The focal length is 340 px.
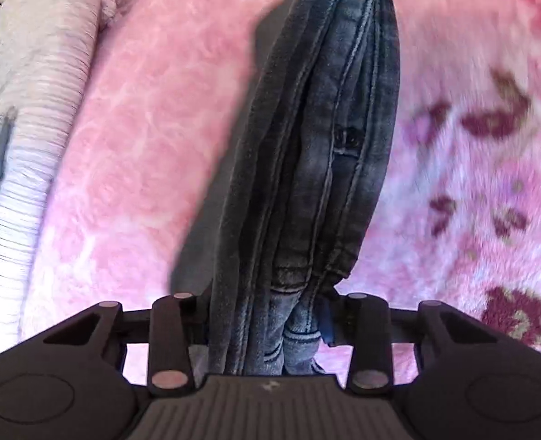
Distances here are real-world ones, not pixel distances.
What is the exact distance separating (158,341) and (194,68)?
0.427m

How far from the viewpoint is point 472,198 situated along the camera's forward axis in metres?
0.200

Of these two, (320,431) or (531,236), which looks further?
(531,236)

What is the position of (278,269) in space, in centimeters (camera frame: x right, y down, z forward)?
(0.3, 1.7, 11.8)

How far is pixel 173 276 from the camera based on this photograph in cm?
34.6

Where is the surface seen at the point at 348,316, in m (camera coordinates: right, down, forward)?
(0.025, 0.031, 0.104)

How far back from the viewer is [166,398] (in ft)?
0.196

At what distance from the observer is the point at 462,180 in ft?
0.676

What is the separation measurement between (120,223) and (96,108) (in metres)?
0.297

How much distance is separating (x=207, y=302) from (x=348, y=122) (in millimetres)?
79

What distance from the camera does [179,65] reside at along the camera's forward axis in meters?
0.446

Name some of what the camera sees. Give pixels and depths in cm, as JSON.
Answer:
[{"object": "pink floral blanket", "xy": [130, 126], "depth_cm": 47.3}, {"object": "rolled pale striped duvet", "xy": [33, 89], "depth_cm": 54.6}, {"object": "folded dark grey jeans", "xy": [322, 145], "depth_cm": 11.1}]

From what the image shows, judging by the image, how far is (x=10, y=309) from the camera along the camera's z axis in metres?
0.485

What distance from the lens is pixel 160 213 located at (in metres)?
0.383

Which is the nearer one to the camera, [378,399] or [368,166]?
[378,399]

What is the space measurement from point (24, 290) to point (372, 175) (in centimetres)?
66.3

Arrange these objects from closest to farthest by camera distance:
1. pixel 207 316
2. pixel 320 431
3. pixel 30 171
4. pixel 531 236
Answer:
1. pixel 320 431
2. pixel 207 316
3. pixel 531 236
4. pixel 30 171

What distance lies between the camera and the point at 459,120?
0.214 metres
